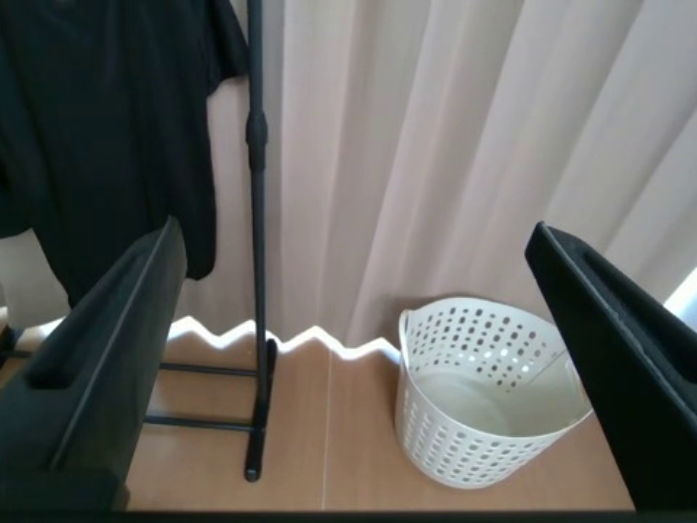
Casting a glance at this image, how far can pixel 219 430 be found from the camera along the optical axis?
1.19 m

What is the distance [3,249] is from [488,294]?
50.16 inches

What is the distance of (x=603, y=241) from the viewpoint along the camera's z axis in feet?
3.81

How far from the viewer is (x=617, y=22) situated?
82.4 centimetres

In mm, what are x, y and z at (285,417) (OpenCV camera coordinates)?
(-172, 418, 1241)

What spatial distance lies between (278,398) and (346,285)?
0.37 meters

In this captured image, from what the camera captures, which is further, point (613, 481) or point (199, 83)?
point (613, 481)

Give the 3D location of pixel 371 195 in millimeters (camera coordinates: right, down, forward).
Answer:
(47, -146, 1034)

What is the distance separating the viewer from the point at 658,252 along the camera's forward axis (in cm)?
117.8

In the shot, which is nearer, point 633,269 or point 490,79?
point 490,79

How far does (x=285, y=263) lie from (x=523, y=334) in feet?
2.10

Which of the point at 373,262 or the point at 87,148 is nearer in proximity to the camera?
the point at 87,148

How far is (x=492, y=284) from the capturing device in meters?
1.25

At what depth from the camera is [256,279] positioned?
0.91 meters

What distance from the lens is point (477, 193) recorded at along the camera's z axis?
105.0 centimetres

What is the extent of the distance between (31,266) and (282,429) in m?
0.79

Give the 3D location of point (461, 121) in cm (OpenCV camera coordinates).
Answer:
(22.0, -27.8, 93.4)

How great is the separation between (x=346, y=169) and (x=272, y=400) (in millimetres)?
669

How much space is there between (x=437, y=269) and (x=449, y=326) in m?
0.16

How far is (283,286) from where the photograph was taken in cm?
123.2

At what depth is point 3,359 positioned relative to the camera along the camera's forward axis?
126.1 centimetres
